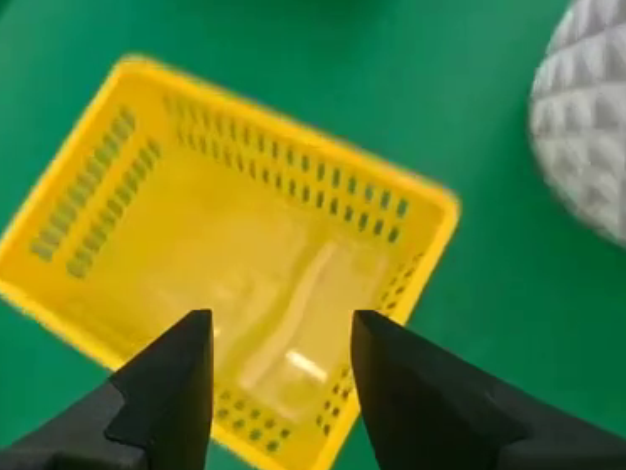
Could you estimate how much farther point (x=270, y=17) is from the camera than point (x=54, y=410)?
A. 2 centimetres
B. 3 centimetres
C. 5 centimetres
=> C
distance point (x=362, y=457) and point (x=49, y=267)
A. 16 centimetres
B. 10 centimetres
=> A
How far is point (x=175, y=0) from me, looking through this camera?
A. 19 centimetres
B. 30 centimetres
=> B
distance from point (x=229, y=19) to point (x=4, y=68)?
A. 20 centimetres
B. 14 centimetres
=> B
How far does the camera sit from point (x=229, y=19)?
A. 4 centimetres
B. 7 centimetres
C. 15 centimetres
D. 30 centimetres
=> D
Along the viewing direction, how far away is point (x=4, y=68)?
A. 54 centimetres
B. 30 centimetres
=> B
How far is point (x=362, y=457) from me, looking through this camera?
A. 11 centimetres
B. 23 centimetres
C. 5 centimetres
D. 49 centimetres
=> B
